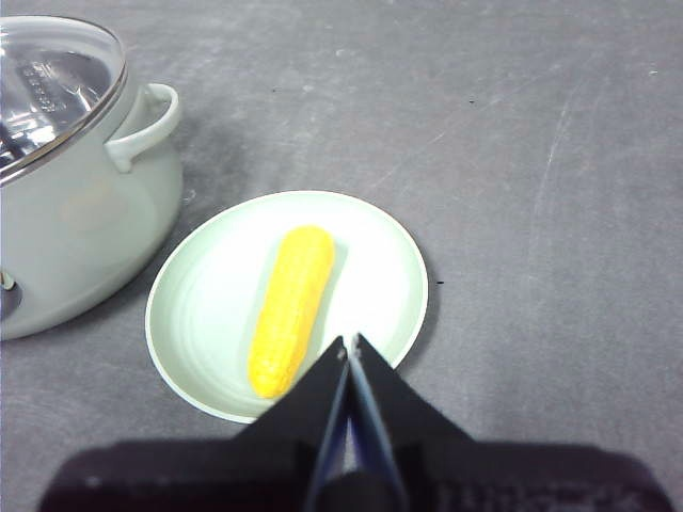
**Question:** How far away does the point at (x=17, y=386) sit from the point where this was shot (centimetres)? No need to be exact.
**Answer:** 34 centimetres.

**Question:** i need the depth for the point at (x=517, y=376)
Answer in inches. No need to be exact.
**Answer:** 12 inches.

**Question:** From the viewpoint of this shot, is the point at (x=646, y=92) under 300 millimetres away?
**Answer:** No.

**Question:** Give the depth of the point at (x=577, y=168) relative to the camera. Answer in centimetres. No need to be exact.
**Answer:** 44 centimetres.

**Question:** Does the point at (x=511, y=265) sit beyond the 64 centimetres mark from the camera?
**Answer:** No.

